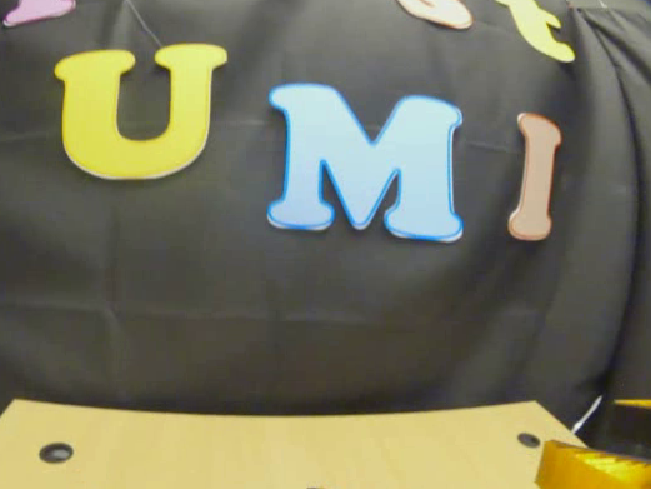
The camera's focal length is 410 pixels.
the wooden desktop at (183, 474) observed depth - 45.9 cm
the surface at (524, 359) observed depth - 76.4 cm
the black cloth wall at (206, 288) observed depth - 66.6 cm
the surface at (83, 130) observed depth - 58.3 cm
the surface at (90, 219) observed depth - 60.2 cm
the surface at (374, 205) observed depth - 71.3 cm
